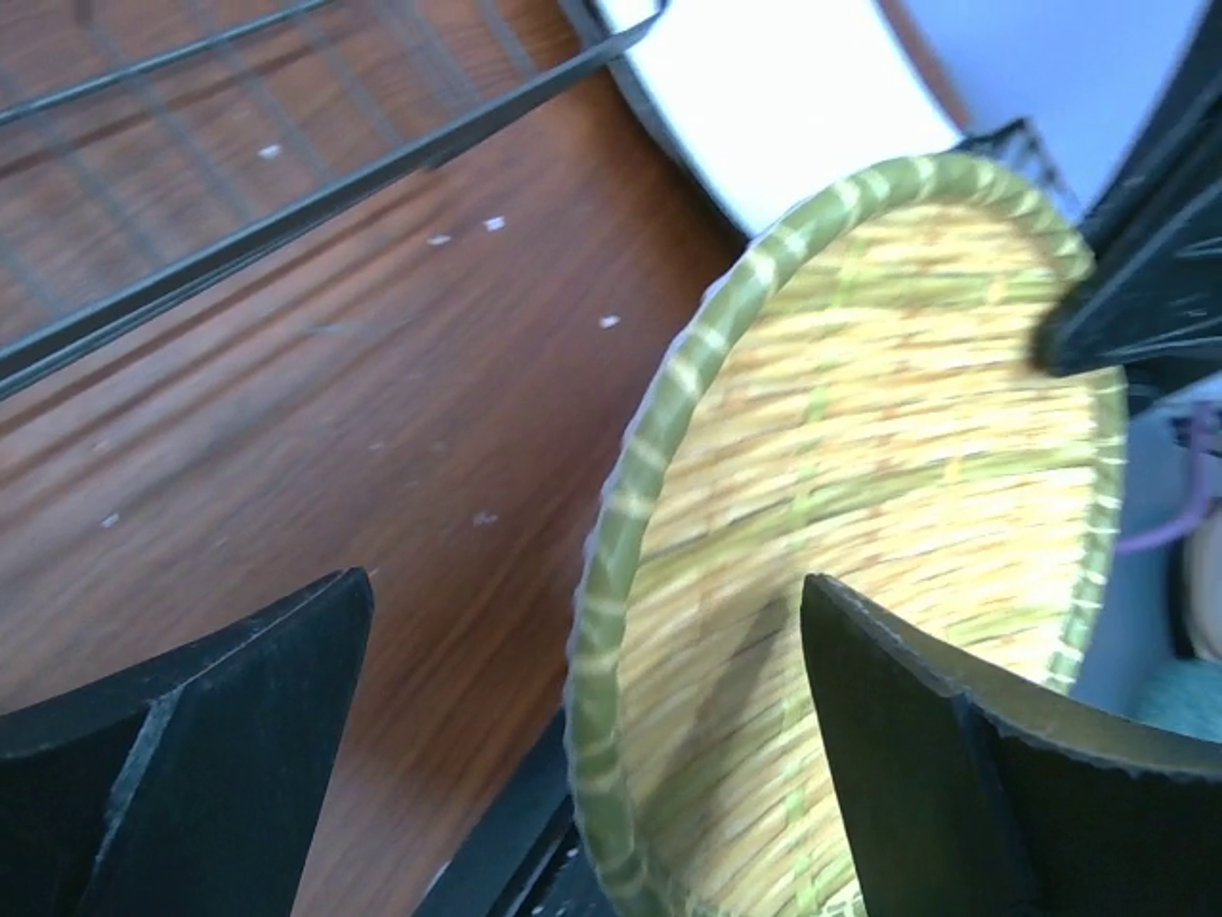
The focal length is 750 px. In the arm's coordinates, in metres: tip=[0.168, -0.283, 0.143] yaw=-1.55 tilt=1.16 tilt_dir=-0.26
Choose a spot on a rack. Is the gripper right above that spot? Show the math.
Rack: pixel (111, 86)
Where the gripper would land: (582, 587)
Offset right in the picture ~ -0.103 m
Offset up in the picture ~ 0.163 m
Picture right, in the arm's axes = (cos(yaw), sin(yaw)) = (cos(-1.55), sin(-1.55)) = (0.021, -1.000)
Picture up, in the arm's axes = (-sin(yaw), cos(yaw)) = (1.000, 0.021)
Move = offset right * picture right + offset up * picture up = -0.103 * (0.021, -1.000) + 0.163 * (1.000, 0.021) = (0.161, 0.106) m
Target = tip + move = (0.168, -0.283) + (0.161, 0.106) = (0.329, -0.177) m
Length of the move = sqrt(0.161**2 + 0.106**2) = 0.193 m
Lined up (within 0.02 m)? 0.193 >= 0.02, so no
